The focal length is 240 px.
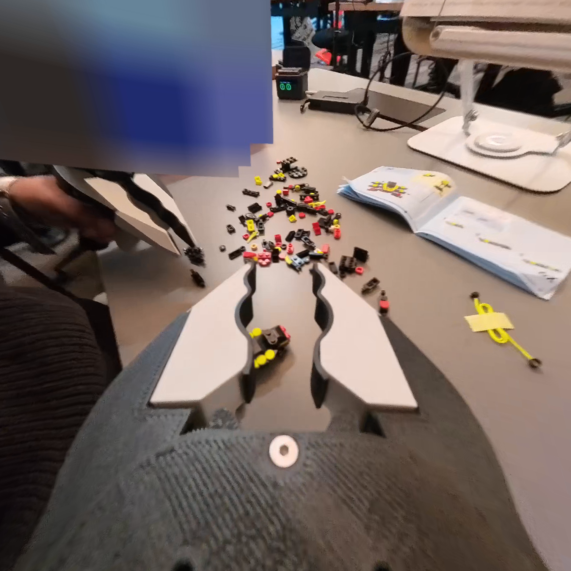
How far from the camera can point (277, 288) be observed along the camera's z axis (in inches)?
10.35

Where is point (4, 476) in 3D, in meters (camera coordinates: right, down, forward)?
(-0.164, 0.112, 0.140)

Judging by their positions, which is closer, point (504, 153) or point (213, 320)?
point (213, 320)

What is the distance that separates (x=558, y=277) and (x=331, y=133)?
16.92 inches

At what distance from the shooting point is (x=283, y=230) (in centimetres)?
32.0

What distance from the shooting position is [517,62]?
0.263 m

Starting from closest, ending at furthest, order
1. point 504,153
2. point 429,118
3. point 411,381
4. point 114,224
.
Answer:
point 411,381, point 114,224, point 504,153, point 429,118

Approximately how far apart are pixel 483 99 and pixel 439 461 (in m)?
2.327

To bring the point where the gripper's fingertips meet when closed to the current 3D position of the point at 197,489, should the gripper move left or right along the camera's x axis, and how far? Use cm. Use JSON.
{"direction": "left", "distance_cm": 1.6}

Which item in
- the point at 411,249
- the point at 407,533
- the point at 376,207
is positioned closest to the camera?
the point at 407,533

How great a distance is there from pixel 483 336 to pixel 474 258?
0.090 metres

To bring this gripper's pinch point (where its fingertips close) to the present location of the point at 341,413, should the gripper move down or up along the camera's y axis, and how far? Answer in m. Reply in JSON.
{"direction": "down", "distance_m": 0.046}

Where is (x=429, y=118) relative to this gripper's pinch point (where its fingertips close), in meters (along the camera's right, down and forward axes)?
(0.290, -0.323, 0.330)

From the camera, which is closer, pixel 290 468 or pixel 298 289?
pixel 290 468

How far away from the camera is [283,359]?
8.42 inches

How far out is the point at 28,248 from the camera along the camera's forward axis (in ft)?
4.884

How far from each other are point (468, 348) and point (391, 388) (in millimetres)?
187

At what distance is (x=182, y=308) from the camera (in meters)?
0.259

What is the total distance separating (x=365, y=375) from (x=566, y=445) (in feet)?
0.657

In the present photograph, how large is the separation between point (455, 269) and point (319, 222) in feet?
0.531

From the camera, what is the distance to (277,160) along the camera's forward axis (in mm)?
433

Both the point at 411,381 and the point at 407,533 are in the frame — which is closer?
the point at 407,533

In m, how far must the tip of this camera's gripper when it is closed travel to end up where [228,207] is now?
0.243

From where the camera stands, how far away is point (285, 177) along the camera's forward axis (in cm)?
39.4

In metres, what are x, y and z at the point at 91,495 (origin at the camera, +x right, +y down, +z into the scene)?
(-0.038, 0.041, 0.047)

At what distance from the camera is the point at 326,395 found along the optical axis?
0.074 meters

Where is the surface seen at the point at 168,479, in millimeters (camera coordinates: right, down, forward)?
(-22, 37, 46)
